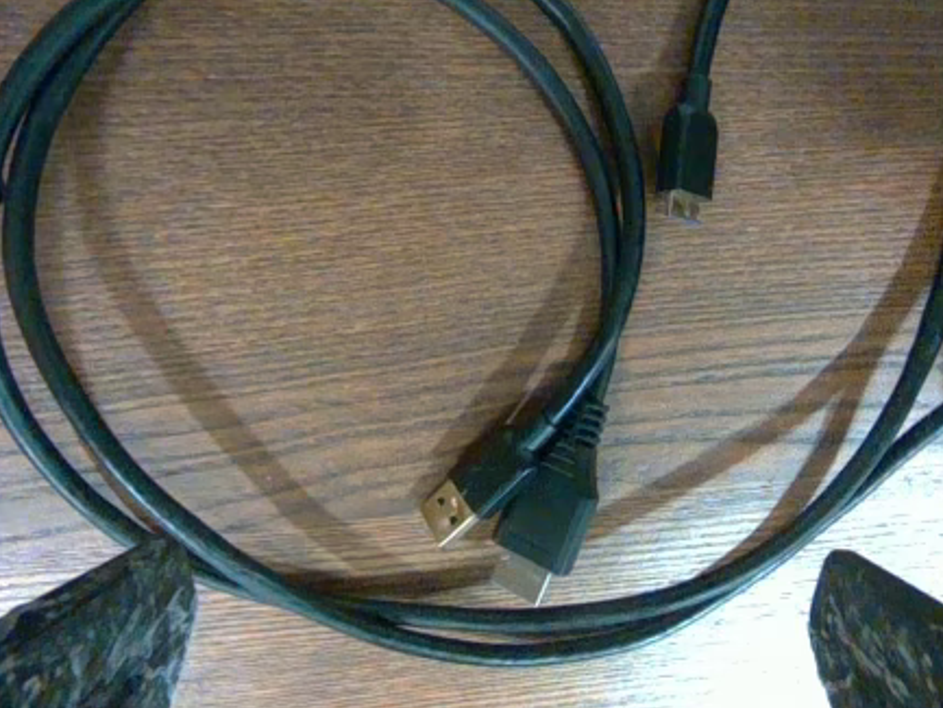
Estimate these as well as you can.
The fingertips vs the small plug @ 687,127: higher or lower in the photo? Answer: lower
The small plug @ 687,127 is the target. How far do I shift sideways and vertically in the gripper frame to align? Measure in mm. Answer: right 42, then up 42
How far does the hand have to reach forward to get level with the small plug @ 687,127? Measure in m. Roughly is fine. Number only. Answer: 0.11
